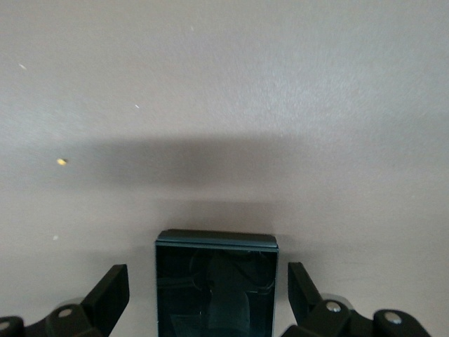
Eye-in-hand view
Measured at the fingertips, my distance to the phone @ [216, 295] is 16 millimeters.
